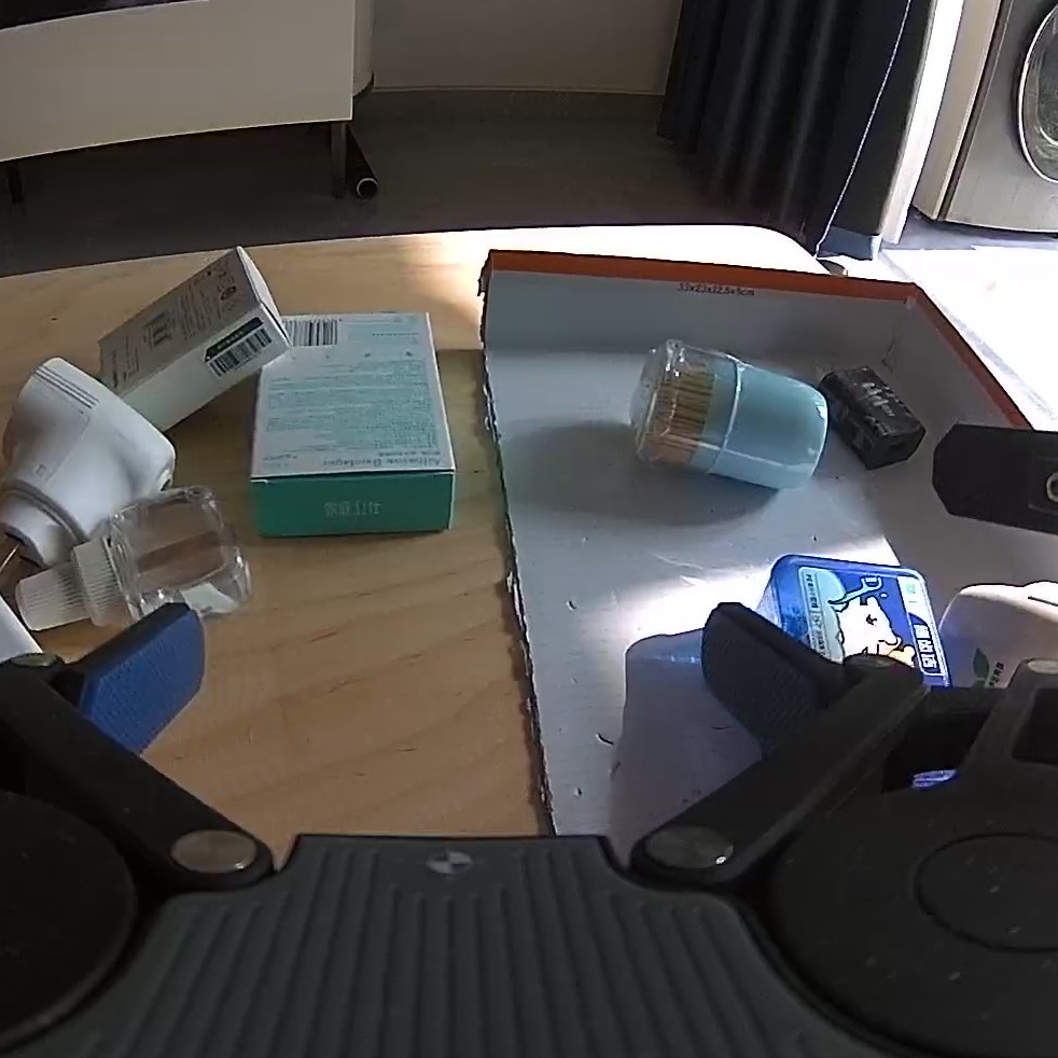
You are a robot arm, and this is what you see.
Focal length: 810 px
If the camera panned right, would the white carton @ <195, 333>'s distance from the centre of the view grow?
yes
To drag the pale blue toothpick jar toward the centre of the photo, which way should it be pulled, left or right?
left
